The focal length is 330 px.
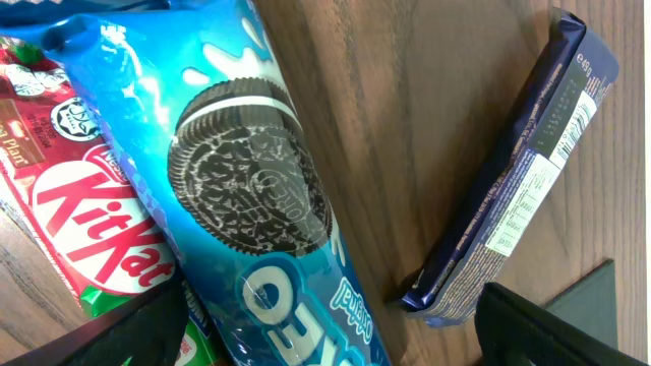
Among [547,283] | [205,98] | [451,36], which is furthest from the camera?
[547,283]

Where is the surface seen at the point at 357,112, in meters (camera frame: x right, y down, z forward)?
(0.010, -0.026, 0.120)

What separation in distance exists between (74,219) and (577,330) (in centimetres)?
11.4

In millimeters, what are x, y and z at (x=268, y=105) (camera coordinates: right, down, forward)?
(-14, -18, 74)

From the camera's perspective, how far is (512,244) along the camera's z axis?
13.7 cm

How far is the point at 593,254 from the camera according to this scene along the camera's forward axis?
196mm

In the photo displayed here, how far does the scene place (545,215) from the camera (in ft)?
0.560

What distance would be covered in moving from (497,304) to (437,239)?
67 mm

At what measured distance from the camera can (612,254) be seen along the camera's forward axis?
203 millimetres

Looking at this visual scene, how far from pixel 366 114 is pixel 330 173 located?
0.026 metres

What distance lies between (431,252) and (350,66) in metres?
0.090

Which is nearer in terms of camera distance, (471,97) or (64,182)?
(64,182)

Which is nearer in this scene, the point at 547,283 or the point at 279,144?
the point at 279,144

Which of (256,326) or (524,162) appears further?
(524,162)

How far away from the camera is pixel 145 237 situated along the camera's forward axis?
8.7 centimetres

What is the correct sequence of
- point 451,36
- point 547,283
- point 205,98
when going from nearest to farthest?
point 205,98 → point 451,36 → point 547,283

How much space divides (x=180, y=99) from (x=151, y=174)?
0.70 inches

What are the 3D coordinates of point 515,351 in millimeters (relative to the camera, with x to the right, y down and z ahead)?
(44, 40, 77)

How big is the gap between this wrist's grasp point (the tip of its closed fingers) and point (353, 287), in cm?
1.2

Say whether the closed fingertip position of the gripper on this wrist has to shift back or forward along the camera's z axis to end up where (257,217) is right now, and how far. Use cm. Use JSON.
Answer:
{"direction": "back", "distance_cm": 1.9}

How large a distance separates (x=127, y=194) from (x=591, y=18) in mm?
194

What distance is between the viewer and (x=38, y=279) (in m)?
0.100

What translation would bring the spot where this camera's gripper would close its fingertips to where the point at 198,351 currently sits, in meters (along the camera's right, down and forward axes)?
(-0.040, 0.019, 0.007)

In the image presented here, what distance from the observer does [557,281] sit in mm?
191

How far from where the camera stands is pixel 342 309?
97 millimetres

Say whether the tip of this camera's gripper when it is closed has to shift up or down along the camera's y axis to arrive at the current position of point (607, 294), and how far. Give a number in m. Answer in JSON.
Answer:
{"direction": "down", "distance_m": 0.039}

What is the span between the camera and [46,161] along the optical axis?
7.4 centimetres
